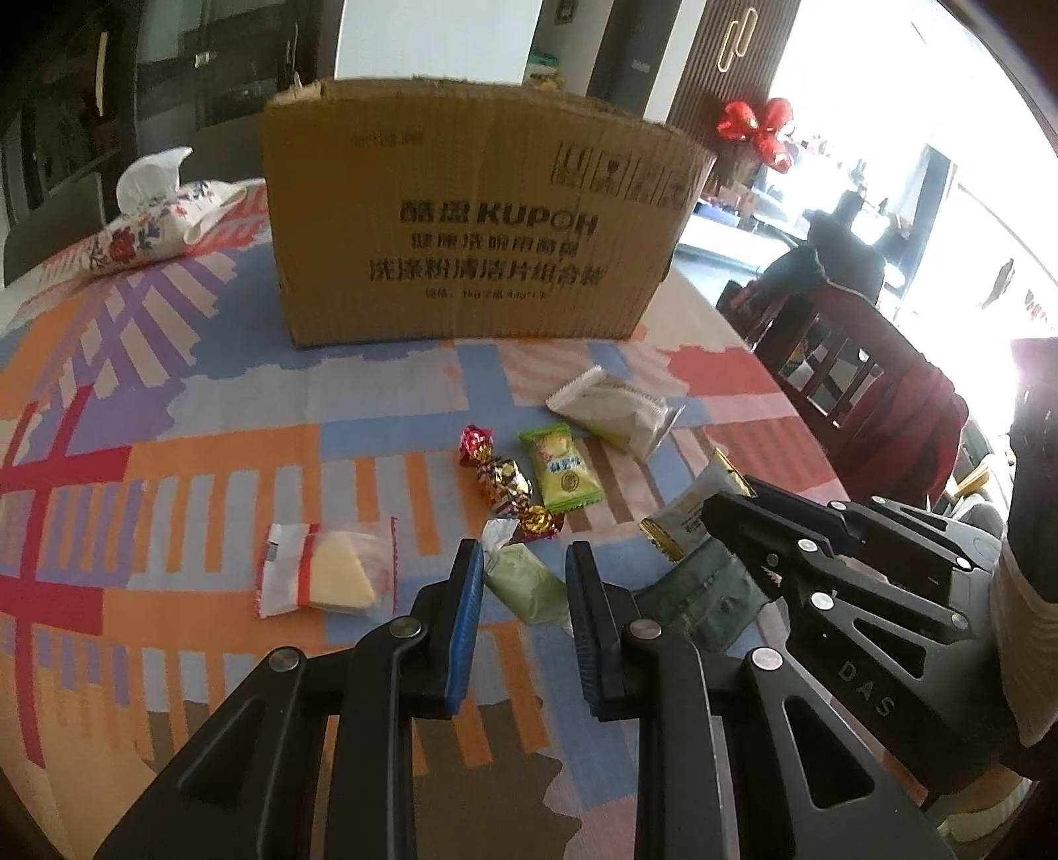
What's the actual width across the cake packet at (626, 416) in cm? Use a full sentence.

The cake packet at (626, 416) is approximately 3.4 centimeters in width.

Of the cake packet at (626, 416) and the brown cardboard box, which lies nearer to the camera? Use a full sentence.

In the depth comparison of the cake packet at (626, 416) and the brown cardboard box, the closer one is the brown cardboard box.

